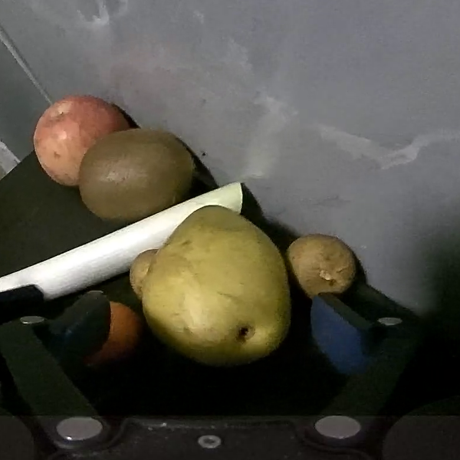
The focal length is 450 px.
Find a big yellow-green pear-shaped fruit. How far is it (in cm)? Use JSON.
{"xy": [216, 289], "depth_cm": 12.2}
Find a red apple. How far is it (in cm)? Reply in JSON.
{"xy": [75, 122], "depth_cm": 26.5}
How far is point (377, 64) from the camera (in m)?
0.090
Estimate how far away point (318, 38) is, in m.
0.099
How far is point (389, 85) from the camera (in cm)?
9.2
